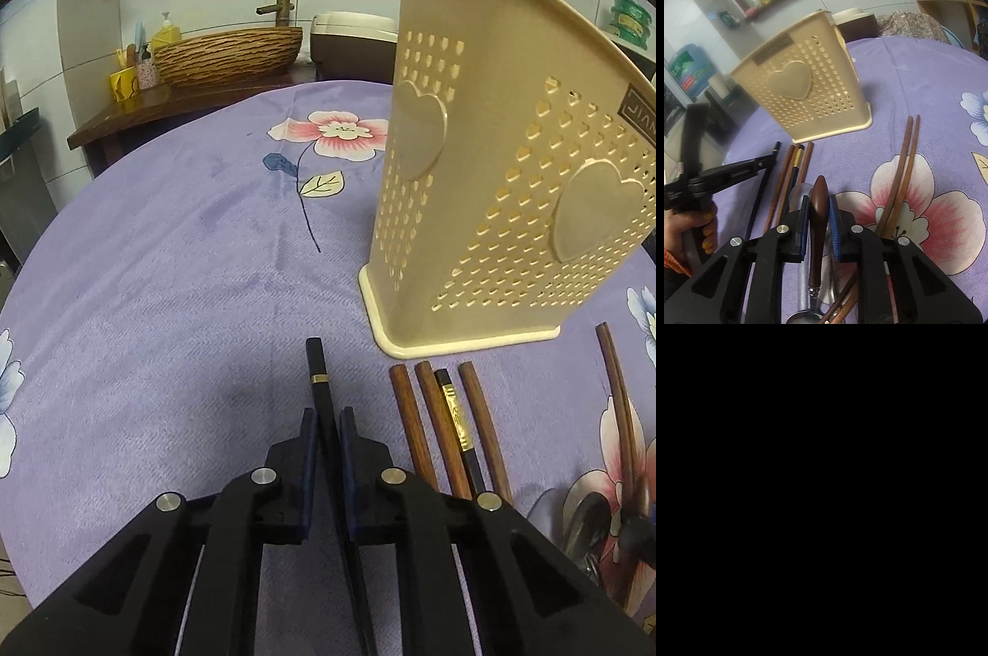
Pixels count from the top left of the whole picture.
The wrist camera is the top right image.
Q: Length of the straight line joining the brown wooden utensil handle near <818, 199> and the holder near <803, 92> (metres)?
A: Around 0.124 m.
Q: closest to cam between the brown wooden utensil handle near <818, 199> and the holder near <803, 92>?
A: I'd say the brown wooden utensil handle.
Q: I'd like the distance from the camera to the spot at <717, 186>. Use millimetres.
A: It's roughly 117 mm from the lens.
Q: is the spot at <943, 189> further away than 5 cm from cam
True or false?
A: True
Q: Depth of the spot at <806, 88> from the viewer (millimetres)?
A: Roughly 159 mm.
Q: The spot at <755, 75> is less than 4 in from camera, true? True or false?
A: False
